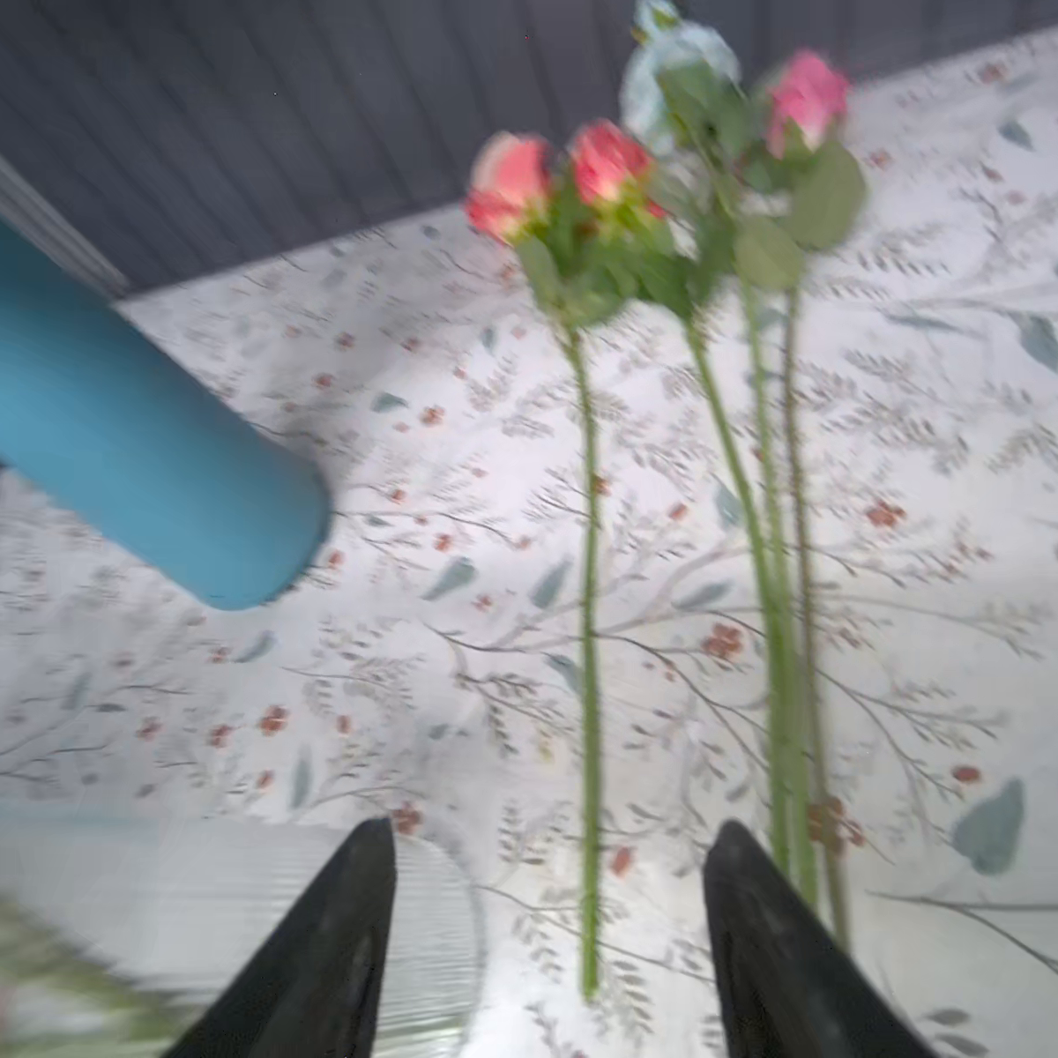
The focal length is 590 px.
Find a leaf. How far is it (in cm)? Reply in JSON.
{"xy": [990, 828], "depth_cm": 20.0}
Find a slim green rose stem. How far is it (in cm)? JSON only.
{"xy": [573, 336], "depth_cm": 39.4}
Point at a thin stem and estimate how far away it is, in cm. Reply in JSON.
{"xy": [790, 394], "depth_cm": 31.4}
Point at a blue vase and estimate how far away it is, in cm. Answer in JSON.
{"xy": [3, 346], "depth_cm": 23.6}
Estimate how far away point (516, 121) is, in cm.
51.9
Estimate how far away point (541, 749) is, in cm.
26.7
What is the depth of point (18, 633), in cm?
44.9
